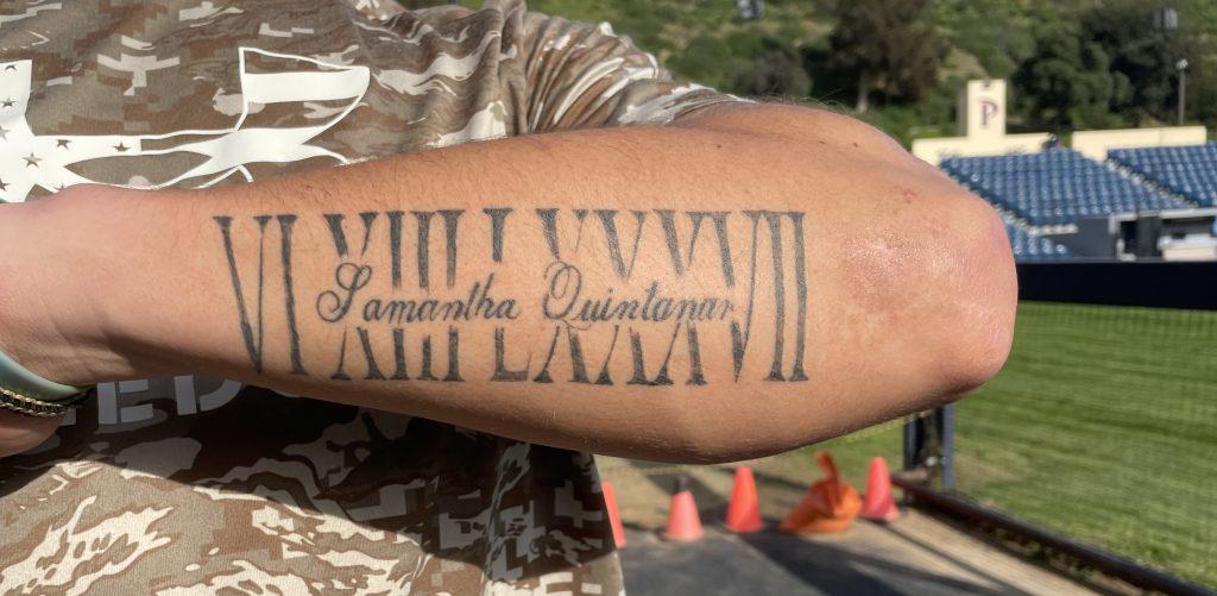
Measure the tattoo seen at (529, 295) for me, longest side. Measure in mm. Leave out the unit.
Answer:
180
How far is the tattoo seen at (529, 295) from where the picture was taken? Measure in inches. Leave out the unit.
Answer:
19.2
